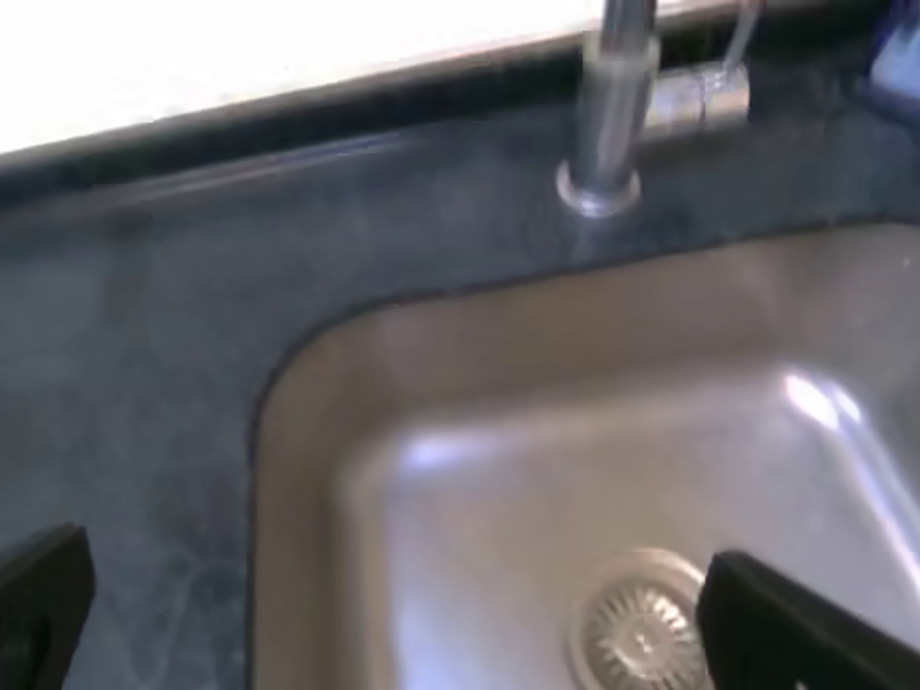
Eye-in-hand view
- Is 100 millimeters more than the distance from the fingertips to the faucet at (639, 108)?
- no
